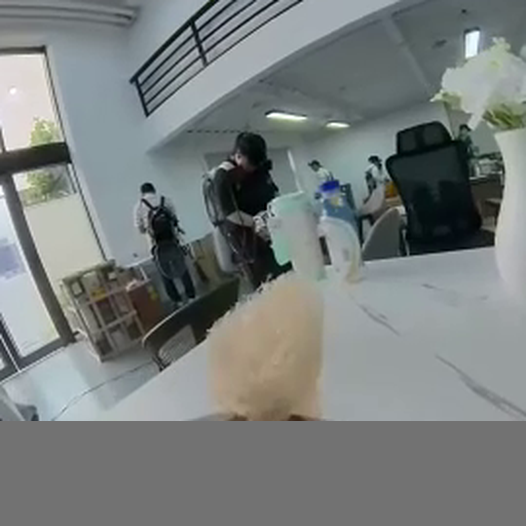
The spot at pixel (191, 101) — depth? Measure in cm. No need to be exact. 405 cm.
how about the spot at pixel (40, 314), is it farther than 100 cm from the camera Yes.
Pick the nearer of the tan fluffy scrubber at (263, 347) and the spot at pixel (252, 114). The tan fluffy scrubber at (263, 347).
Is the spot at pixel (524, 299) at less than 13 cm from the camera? No.
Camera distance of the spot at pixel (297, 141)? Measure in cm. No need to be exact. 603 cm.
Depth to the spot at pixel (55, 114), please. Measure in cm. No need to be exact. 406 cm.
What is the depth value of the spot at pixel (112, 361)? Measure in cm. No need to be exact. 255 cm.
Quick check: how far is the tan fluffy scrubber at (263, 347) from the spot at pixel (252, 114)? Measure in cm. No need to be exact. 538 cm.
